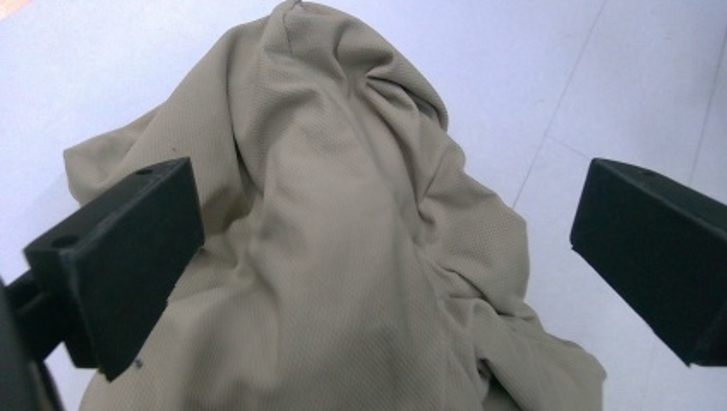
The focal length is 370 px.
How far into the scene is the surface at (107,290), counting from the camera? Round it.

The camera is 6 cm from the surface at (107,290).

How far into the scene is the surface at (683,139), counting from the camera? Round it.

The camera is 24 cm from the surface at (683,139).

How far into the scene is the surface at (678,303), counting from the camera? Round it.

The camera is 6 cm from the surface at (678,303).

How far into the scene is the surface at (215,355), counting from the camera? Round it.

The camera is 11 cm from the surface at (215,355).

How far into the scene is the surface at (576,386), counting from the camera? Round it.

The camera is 14 cm from the surface at (576,386).

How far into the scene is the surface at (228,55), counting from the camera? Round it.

The camera is 15 cm from the surface at (228,55).

